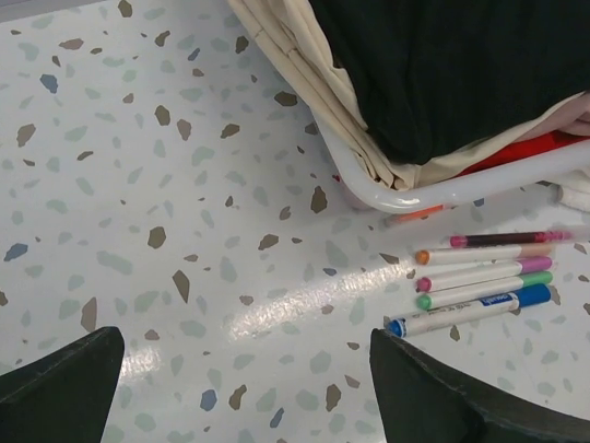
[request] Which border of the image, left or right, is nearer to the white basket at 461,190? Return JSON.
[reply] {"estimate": "right"}
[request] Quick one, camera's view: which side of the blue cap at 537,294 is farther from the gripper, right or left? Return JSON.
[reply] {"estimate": "right"}
